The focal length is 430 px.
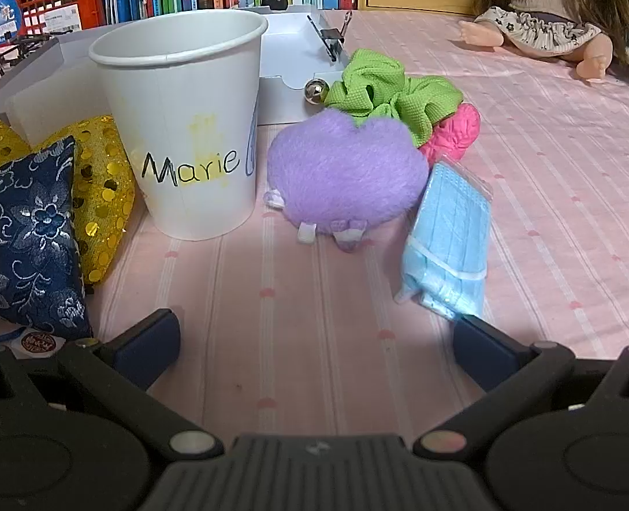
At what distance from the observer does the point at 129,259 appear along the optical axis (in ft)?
0.600

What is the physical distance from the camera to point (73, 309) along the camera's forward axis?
0.143m

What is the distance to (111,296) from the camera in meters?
0.168

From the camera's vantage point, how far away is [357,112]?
0.217 meters

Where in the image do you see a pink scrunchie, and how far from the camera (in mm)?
(458,131), 209 mm

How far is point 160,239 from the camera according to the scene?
0.192 m

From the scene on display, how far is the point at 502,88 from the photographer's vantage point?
330 mm

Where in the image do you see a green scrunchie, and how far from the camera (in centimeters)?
[391, 93], 21.8 centimeters

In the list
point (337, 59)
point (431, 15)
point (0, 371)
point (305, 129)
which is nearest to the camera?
point (0, 371)

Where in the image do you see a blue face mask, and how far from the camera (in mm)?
[449,246], 163 mm

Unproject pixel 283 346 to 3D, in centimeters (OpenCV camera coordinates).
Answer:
(-1.1, 3.3, 15.3)

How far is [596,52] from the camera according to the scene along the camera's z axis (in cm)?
34.2

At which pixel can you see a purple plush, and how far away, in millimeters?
(345, 171), 178 millimeters

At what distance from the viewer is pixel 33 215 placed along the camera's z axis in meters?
0.132

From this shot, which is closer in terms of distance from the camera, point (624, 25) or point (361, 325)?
point (361, 325)

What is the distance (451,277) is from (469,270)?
1.2cm

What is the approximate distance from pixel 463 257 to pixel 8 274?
0.572ft

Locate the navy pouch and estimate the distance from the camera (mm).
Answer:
[16, 241], 129 mm

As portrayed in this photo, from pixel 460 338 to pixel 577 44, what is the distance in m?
0.398

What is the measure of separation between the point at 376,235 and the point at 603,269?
11.6cm

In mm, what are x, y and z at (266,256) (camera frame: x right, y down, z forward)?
(-21, 0, 185)

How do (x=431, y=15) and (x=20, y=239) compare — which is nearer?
(x=20, y=239)
